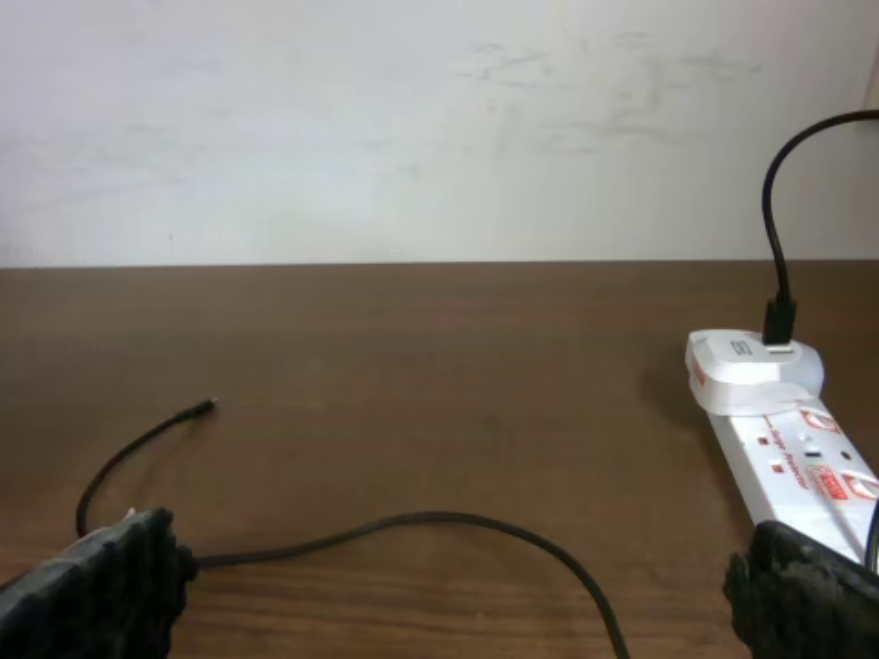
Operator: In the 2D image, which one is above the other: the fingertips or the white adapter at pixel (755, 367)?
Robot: the white adapter at pixel (755, 367)
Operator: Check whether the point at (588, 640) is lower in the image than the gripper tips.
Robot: yes
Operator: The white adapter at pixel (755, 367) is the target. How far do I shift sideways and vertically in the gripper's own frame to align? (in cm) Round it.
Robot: right by 17 centimetres / down by 9 centimetres
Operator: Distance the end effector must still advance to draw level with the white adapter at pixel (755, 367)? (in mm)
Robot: 232 millimetres
